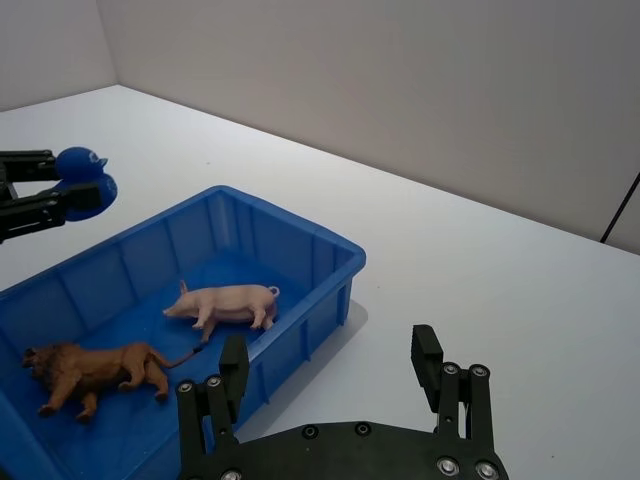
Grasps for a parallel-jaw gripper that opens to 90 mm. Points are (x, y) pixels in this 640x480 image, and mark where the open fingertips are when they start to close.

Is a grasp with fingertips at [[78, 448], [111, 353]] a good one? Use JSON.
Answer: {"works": true}

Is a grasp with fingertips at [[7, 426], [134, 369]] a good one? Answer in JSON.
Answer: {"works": false, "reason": "finger_hits_object"}

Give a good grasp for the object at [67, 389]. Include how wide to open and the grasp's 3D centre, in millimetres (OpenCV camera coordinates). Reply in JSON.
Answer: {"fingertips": [[56, 462], [114, 346]], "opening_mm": 86, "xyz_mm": [-160, 110, 274]}

